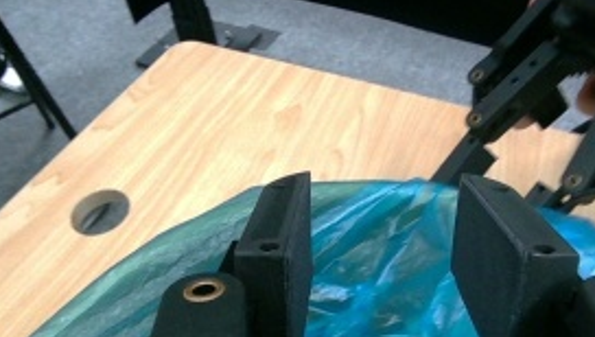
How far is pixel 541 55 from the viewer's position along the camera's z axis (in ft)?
0.728

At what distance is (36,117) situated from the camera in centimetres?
146.6

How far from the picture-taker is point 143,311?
129 millimetres

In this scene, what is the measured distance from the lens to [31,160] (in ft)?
4.427

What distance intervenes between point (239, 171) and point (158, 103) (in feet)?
0.449

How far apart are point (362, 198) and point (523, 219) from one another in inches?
3.18

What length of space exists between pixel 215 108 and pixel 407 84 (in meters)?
1.018

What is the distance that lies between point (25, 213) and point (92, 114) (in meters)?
1.099

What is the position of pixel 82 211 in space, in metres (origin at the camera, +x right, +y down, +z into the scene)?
(-0.188, 0.038, 0.433)

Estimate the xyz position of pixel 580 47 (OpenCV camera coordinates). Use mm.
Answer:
(127, -55, 205)

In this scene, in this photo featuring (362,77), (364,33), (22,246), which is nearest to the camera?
(22,246)

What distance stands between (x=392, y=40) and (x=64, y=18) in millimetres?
1181

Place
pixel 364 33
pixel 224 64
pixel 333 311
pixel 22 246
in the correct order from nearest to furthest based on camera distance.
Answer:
pixel 333 311, pixel 22 246, pixel 224 64, pixel 364 33

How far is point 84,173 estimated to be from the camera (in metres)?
0.461

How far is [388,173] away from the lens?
1.408 feet

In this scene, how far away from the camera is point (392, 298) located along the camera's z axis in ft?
0.463

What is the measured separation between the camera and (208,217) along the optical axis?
0.513 feet

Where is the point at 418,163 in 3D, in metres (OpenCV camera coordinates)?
(0.113, -0.005, 0.434)

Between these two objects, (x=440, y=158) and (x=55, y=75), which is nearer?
(x=440, y=158)

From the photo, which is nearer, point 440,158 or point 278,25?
point 440,158

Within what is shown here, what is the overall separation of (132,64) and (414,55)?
906 mm

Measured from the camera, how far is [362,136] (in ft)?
1.518

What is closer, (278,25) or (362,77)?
(362,77)
